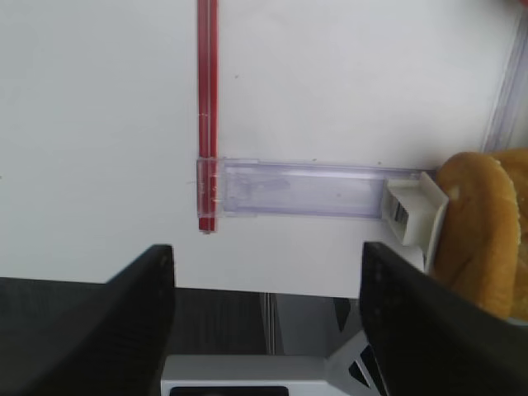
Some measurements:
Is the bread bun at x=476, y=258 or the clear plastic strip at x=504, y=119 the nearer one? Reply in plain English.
The bread bun is in front.
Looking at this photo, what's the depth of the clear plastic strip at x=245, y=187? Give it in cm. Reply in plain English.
Roughly 25.1 cm.
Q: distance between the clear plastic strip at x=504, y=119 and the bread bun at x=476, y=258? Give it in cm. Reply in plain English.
Approximately 10.2 cm.
